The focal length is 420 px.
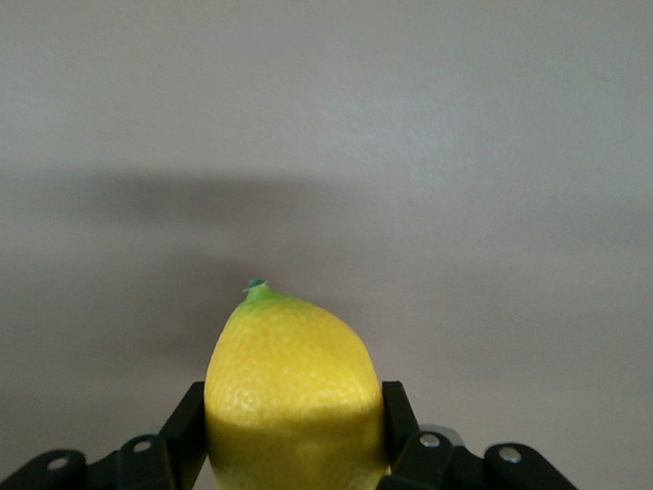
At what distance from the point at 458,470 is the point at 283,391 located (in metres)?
0.051

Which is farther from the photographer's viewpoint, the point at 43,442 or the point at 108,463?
the point at 43,442

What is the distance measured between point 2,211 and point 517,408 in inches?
14.56

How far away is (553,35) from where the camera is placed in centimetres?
25.0

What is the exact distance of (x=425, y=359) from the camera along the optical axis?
28.7 cm

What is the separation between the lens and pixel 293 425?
0.117m

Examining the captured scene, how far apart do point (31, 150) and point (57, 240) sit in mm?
57

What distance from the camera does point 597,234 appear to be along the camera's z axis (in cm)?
27.4

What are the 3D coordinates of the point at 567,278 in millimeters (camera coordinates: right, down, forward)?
(163, 23, 279)

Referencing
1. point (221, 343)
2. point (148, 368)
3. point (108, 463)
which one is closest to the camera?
point (108, 463)

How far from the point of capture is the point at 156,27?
0.795ft

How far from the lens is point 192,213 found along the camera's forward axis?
0.263 meters

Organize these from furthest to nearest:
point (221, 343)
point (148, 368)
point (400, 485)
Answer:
point (148, 368) → point (221, 343) → point (400, 485)

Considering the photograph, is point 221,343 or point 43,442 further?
point 43,442

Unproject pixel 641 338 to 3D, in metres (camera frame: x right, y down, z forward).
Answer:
(0.221, 0.066, 0.290)

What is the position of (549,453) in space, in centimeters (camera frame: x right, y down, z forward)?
(16.4, 15.4, 30.4)

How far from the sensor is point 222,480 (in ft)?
0.417

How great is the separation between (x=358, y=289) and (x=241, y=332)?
14.4 cm

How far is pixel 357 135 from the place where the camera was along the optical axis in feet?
0.846

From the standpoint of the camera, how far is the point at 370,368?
0.143m

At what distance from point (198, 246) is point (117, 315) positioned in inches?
2.86

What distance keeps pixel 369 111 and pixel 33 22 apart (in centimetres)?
20.3

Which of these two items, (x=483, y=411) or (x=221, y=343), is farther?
(x=483, y=411)
